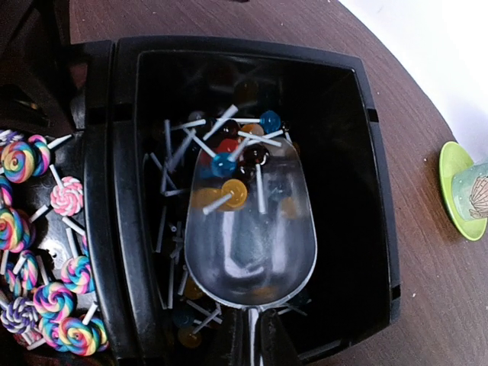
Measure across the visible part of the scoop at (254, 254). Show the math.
True size ≈ 6.1 cm
Opposite edges: (188, 269), (316, 241)
Size in the image = √((316 - 188)² + (269 - 241)²) = 131 px
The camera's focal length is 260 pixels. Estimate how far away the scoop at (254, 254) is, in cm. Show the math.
Depth = focal length · true size / size in the image = 260 · 6.1 / 131 = 12.1 cm
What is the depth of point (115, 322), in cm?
7.0
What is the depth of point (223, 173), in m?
0.15
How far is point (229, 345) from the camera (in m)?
0.07
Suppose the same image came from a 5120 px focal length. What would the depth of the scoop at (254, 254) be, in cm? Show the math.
Depth = focal length · true size / size in the image = 5120 · 6.1 / 131 = 238.4 cm
